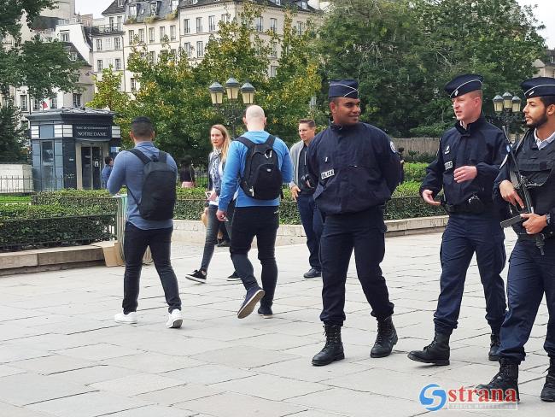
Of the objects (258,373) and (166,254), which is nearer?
(258,373)

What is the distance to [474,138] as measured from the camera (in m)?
6.80

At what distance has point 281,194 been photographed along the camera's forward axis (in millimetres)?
9859

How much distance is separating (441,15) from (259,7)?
21.1 m

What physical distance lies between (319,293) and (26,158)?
38103mm

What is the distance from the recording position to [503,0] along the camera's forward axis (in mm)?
59906

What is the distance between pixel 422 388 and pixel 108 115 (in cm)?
2978

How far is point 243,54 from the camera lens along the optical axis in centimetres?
3753

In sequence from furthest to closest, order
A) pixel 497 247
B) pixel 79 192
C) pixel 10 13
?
pixel 10 13
pixel 79 192
pixel 497 247

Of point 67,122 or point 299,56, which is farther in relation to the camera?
point 299,56

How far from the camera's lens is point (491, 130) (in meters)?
6.80

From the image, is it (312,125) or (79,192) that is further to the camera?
(79,192)

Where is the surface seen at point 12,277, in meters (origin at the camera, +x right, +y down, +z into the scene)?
(-3.39, 0.88, 12.62)

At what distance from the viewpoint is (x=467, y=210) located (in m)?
6.71

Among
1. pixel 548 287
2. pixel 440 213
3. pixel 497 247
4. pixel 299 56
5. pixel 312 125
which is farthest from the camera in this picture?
pixel 299 56

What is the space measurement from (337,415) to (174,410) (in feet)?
3.19

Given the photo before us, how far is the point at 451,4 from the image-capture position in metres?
59.0

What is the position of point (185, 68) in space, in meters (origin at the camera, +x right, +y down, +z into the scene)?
(-3.52, -5.35, 37.84)

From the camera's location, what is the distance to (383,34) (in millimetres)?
53625

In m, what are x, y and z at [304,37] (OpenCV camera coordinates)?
(1.17, -7.42, 42.78)

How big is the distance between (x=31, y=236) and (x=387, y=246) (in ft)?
19.6

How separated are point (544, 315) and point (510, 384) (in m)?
3.46

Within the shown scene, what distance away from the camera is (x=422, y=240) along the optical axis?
17594 millimetres
